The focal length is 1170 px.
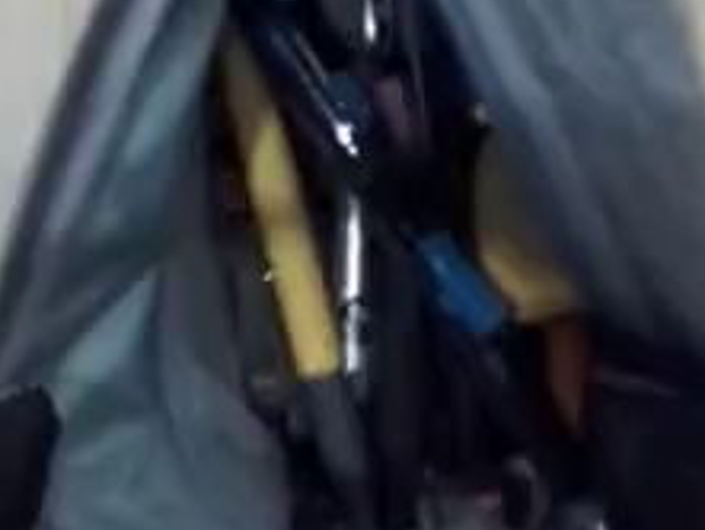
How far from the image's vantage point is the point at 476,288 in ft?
0.77

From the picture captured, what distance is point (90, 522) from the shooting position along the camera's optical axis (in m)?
0.22

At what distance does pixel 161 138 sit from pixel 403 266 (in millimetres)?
56

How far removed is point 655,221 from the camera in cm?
19.9

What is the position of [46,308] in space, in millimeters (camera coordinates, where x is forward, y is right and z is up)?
(210, -56, -8)

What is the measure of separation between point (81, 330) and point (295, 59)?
0.07 metres

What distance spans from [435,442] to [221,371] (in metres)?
0.05

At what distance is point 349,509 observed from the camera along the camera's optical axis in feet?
0.80

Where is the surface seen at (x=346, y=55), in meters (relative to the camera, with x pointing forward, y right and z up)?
(0.232, -0.001, 0.041)

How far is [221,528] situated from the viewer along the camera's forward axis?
0.23m

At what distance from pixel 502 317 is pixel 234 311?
0.06 metres

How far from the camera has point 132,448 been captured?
226mm

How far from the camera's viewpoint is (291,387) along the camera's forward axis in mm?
241

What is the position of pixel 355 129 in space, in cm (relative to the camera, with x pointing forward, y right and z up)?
(23.1, 0.0, 2.6)

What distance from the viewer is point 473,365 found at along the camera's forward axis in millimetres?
236

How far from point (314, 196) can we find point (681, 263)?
7.4 cm

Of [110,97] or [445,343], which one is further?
[445,343]

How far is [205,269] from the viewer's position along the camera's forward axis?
0.794ft

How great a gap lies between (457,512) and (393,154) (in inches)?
3.07
